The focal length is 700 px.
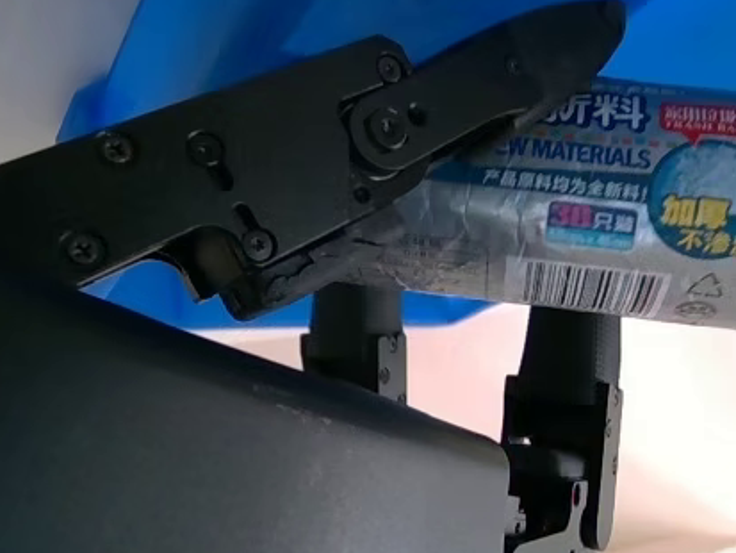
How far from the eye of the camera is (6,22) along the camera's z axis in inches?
8.07

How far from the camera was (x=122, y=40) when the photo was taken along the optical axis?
22.0 cm

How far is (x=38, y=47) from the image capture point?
216mm

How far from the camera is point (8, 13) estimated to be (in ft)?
0.66

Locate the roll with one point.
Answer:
(663, 216)
